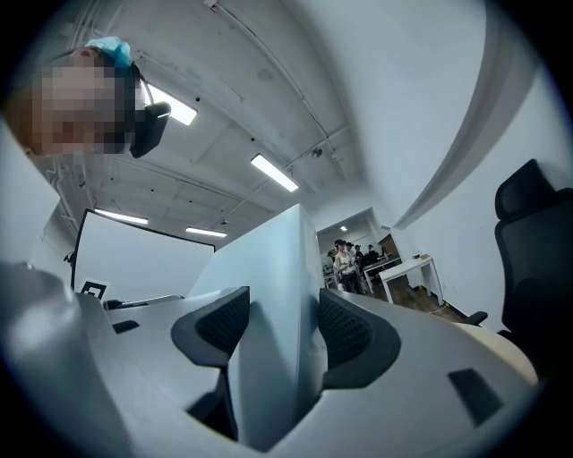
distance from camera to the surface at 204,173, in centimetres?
245.3 centimetres
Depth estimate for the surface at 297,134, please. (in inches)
83.1 inches
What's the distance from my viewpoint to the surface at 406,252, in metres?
2.248 metres
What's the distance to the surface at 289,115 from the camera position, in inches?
69.4 inches
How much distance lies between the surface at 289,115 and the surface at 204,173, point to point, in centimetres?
195.3 centimetres
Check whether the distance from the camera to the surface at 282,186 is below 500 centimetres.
Yes
